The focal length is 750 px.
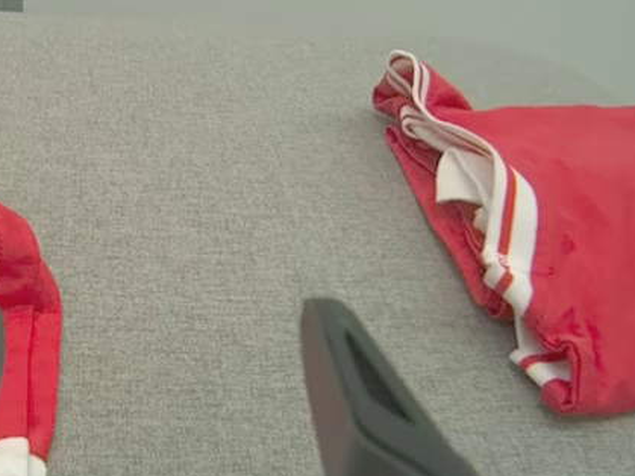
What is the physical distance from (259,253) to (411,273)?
0.057m

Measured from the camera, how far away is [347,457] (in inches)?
3.53

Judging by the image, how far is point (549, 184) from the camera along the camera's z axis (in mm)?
312

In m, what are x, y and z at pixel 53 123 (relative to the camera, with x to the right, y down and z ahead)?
(-0.117, -0.053, 0.322)

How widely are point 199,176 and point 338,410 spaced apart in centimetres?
23.2

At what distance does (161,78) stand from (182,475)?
0.238 m

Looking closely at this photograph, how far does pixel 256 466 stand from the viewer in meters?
0.214

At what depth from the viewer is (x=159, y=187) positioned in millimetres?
302

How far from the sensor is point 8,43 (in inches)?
15.05

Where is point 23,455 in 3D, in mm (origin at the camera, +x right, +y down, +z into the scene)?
(-75, 57, 181)

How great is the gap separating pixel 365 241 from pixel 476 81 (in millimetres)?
205

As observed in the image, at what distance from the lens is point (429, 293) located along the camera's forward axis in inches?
11.47

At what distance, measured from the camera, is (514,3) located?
866 millimetres

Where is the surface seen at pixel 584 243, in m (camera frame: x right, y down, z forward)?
(0.091, 0.002, 0.295)

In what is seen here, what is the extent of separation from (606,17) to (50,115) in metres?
0.741

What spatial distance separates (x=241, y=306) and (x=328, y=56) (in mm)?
231

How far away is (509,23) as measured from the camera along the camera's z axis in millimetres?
881

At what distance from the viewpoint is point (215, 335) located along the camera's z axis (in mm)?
246
